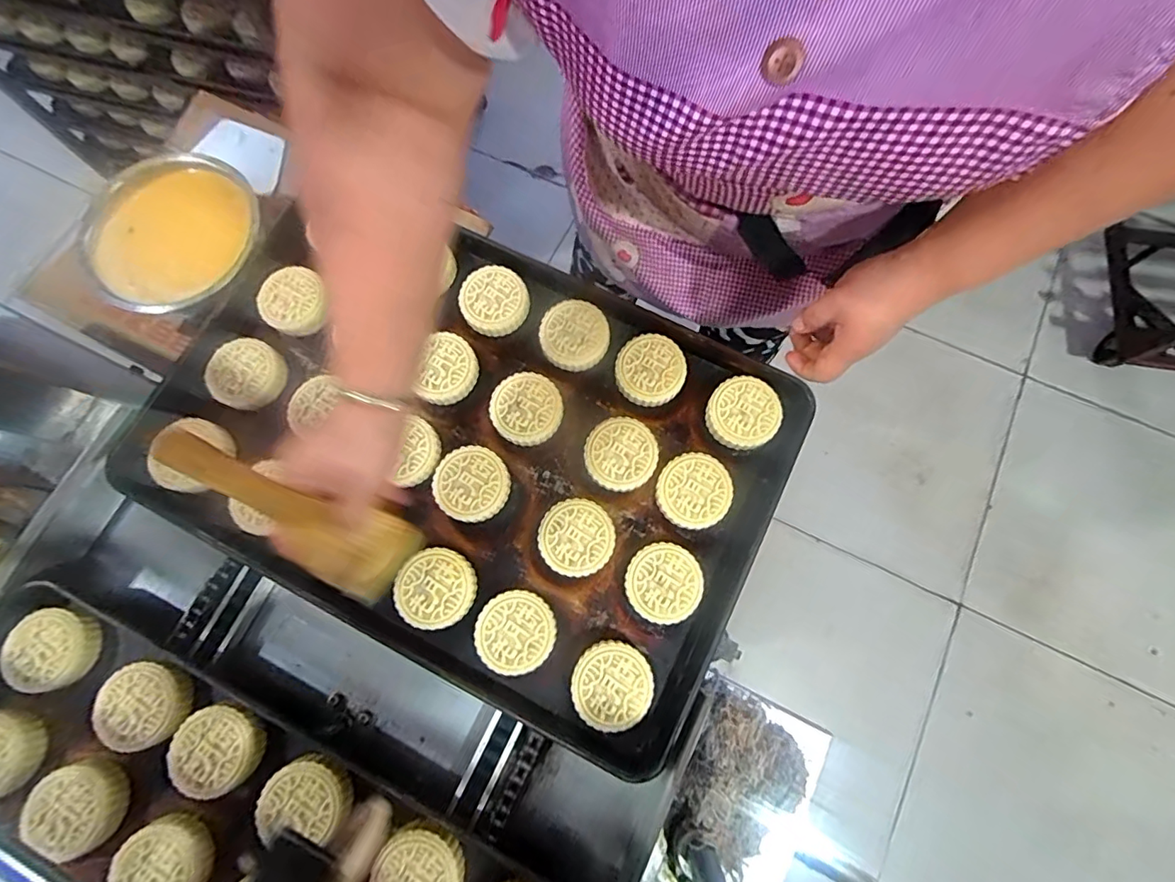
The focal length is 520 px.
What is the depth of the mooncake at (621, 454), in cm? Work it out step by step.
Edge pixels: (621, 416), (621, 493)
Physical size ≈ 7.6 cm
Size in the image = 493 - 416 = 77 px
Depth = focal length * physical size / size in the image = 520 * 7.6 / 77 = 51.3 cm
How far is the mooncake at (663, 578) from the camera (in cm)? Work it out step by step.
Edge pixels: (663, 541), (663, 626)
Physical size ≈ 7.8 cm
Size in the image = 626 - 541 = 85 px
Depth = focal length * physical size / size in the image = 520 * 7.8 / 85 = 47.7 cm
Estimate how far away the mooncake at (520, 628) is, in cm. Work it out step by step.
Edge pixels: (515, 589), (515, 677)
Physical size ≈ 8.0 cm
Size in the image = 677 - 589 = 88 px
Depth = focal length * physical size / size in the image = 520 * 8.0 / 88 = 47.3 cm
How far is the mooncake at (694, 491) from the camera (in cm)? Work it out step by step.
Edge pixels: (654, 492), (734, 492)
Physical size ≈ 7.7 cm
Size in the image = 734 - 654 = 80 px
Depth = focal length * physical size / size in the image = 520 * 7.7 / 80 = 50.0 cm
